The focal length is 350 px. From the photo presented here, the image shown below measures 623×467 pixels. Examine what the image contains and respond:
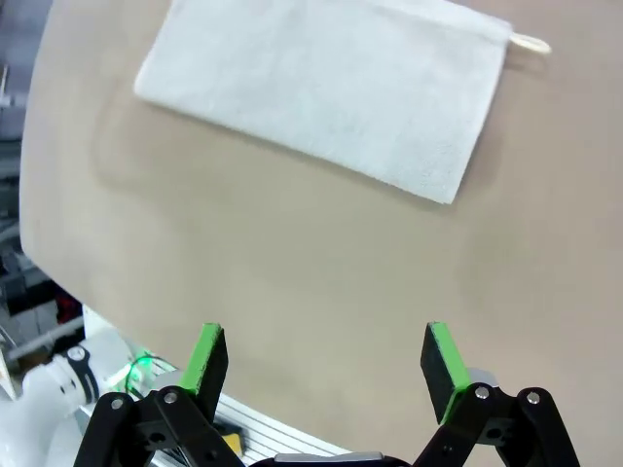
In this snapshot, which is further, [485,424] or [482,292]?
[482,292]

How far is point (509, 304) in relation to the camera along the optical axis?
0.885 ft

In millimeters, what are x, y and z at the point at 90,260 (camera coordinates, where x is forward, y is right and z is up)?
(457, -335, -30)

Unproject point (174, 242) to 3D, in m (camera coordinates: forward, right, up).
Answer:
(0.385, -0.159, -0.002)

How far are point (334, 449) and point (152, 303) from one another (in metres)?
0.39

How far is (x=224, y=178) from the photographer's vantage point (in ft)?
1.13

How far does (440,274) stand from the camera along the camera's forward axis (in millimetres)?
288

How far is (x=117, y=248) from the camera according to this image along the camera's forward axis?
42.6cm

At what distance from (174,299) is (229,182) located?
0.539 feet

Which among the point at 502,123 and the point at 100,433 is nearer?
the point at 100,433

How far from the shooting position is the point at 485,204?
0.26 meters

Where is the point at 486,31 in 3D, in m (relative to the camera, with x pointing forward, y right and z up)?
(0.235, 0.146, 0.176)

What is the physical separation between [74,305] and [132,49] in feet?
6.45

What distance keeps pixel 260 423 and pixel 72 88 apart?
65.5cm

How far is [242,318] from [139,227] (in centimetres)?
17.5

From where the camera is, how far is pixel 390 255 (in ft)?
0.99

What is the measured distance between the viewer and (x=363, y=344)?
0.33 m

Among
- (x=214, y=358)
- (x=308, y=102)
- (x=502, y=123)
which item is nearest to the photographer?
(x=214, y=358)

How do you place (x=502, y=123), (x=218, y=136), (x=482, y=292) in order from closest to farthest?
(x=502, y=123), (x=482, y=292), (x=218, y=136)

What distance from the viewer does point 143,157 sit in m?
0.38

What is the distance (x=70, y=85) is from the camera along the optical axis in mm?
419

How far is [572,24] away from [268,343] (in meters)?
0.44
